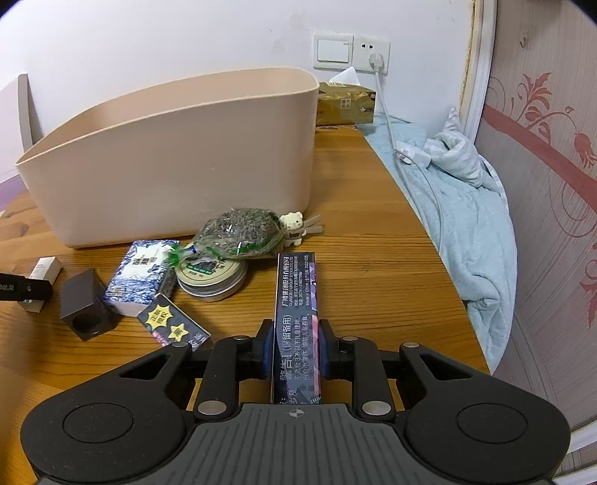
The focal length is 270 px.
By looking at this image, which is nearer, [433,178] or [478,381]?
[478,381]

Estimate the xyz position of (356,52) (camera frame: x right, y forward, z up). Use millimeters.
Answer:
(132, 471, 460)

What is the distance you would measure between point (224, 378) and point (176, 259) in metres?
0.128

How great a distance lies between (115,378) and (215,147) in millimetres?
153

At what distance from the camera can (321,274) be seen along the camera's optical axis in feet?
0.690

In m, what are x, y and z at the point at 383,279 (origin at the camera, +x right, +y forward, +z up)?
(0.066, 0.206, -0.012)

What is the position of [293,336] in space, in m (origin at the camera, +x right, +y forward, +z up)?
(-0.001, 0.126, -0.034)

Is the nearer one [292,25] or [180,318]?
[180,318]

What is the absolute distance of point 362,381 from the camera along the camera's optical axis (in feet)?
0.228

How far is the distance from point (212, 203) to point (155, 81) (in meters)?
0.532

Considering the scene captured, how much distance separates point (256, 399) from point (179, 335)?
0.186ft

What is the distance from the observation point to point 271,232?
7.37 inches

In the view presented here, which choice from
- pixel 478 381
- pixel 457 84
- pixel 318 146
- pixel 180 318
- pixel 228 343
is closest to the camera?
pixel 478 381

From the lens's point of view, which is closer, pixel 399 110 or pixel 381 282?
pixel 381 282

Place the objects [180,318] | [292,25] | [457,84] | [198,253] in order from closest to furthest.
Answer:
[180,318] < [198,253] < [292,25] < [457,84]

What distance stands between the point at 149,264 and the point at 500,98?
731 millimetres

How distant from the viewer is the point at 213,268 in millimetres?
184

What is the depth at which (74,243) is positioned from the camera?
0.217 meters

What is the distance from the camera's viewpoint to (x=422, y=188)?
1.317 feet

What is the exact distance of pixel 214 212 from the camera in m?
0.212

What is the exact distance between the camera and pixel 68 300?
0.495 feet

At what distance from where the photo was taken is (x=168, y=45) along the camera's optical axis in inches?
16.69

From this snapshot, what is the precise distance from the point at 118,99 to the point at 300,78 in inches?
9.75
